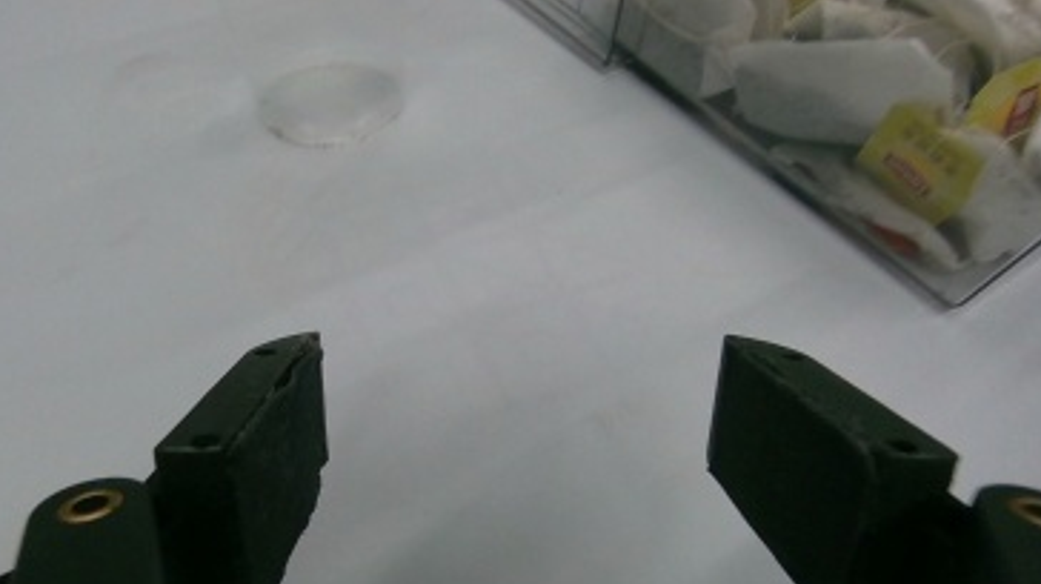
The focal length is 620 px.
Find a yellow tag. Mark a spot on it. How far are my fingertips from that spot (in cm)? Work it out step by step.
Where the fingertips would meet: pixel (510, 382), depth ≈ 11.4 cm
Yellow tag: pixel (913, 158), depth ≈ 15.6 cm
Ahead = object depth − fingertip depth = 15.6 − 11.4 = 4.2 cm
Right of the fingertips ≈ 10.6 cm
Down from the fingertips ≈ -5.4 cm
Total distance = √(ahead² + right² + down²) = √(4.2² + 10.6² + (-5.4)²) = 12.6 cm
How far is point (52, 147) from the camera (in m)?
0.197
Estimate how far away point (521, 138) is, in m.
0.204
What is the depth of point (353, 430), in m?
0.143
